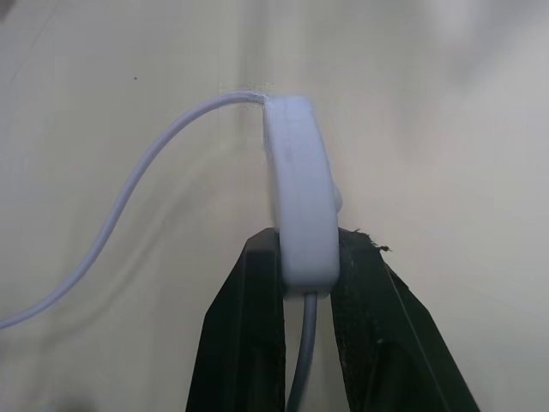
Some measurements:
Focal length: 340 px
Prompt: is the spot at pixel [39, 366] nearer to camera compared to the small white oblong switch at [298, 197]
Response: no

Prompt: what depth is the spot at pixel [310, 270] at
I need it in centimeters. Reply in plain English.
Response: The spot at pixel [310, 270] appears at a camera distance of 7.2 cm.

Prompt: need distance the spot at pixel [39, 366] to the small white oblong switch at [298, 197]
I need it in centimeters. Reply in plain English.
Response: The distance separating the spot at pixel [39, 366] and the small white oblong switch at [298, 197] is roughly 15.4 cm.

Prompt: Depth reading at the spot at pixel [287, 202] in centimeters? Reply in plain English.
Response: In camera coordinates, the spot at pixel [287, 202] has a depth of 7.7 cm.

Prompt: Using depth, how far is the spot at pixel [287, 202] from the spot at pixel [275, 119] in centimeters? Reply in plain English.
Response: The direct distance between the spot at pixel [287, 202] and the spot at pixel [275, 119] works out to 2.5 cm.

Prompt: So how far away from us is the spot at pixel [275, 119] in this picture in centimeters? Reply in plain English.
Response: The spot at pixel [275, 119] appears at a camera distance of 8.9 cm.

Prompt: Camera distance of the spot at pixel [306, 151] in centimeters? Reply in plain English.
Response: The depth at the spot at pixel [306, 151] is 8.2 cm.

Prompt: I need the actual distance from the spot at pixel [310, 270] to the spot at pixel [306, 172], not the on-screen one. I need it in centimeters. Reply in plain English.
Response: The Euclidean distance from the spot at pixel [310, 270] to the spot at pixel [306, 172] measures 2.3 cm.

